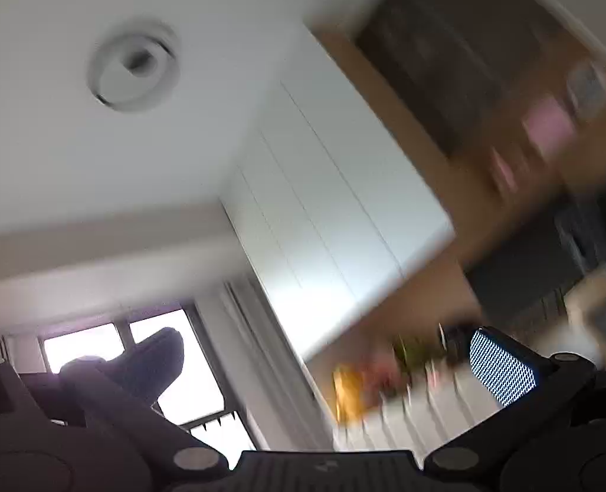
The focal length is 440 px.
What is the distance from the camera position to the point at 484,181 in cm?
190.7

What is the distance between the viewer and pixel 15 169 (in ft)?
6.391

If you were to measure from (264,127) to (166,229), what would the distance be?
0.963 m

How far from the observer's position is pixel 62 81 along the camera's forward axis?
5.520 feet

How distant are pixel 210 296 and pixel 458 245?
220.6 cm

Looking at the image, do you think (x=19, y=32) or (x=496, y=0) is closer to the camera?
(x=19, y=32)

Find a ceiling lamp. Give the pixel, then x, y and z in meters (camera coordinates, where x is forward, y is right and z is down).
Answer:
(133, 68), at (1.834, -0.806, -0.826)

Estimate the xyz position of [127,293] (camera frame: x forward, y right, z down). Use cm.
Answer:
(300.3, -127.9, 34.9)

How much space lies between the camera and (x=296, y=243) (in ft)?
8.079

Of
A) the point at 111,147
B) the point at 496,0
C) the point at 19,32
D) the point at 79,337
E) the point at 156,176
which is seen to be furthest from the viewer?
the point at 79,337

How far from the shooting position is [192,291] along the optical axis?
3.418 m

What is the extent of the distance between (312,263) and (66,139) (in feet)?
4.861

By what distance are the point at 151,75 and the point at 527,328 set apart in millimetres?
2103

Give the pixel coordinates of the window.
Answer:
[200, 372]

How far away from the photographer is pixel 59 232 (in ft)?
8.295

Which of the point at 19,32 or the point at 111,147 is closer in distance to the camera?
the point at 19,32

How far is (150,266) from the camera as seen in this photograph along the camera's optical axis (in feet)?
9.364

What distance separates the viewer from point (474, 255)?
6.481ft

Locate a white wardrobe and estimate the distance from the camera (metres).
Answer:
(334,203), 2.170 metres

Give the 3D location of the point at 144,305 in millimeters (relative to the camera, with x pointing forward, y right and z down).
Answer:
(3252, -1235, 470)
